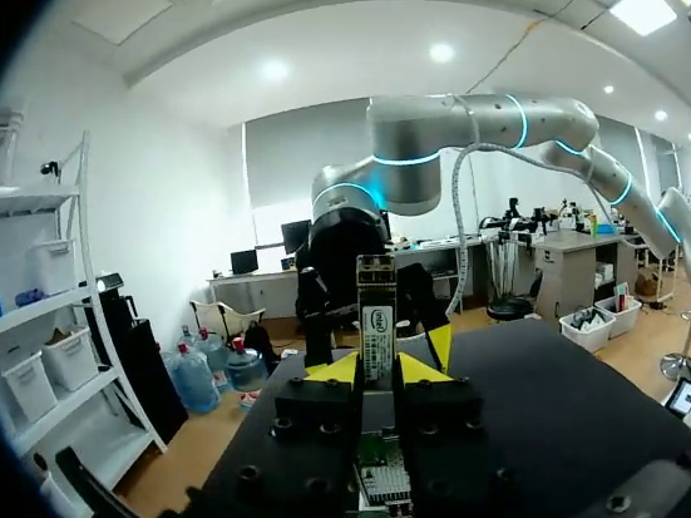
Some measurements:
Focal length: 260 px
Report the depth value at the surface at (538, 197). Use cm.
243 cm

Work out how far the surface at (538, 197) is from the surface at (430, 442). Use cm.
334 cm

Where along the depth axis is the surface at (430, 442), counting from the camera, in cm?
6 cm

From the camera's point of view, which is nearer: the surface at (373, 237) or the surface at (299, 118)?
the surface at (373, 237)

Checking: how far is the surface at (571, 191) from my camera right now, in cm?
220 cm

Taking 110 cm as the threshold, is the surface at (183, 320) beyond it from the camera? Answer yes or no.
yes

